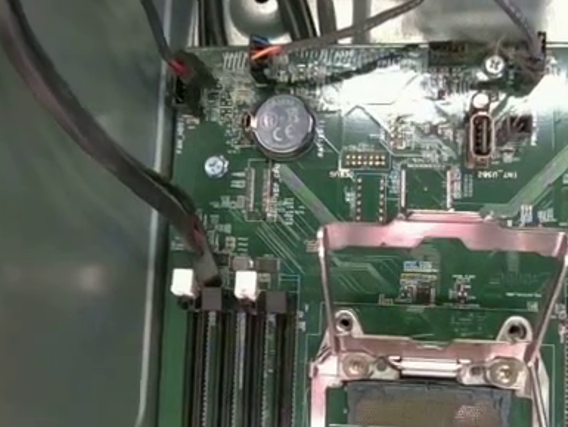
1. Can you tell how far the surface at column 151, row 124 is from the camera in cm?
About 19.8 cm
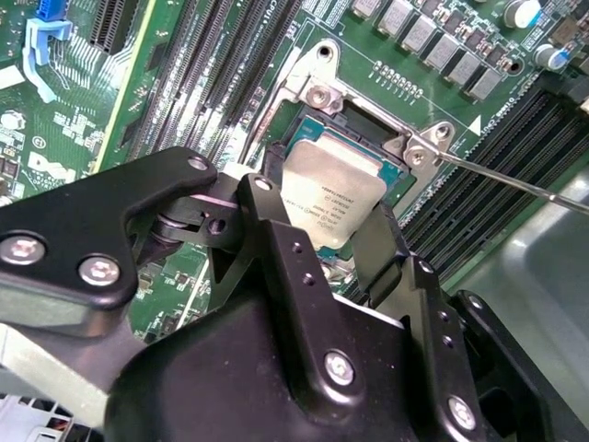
2. Can you tell how far the cpu located at column 333, row 196 is from the camera in cm?
About 15.3 cm
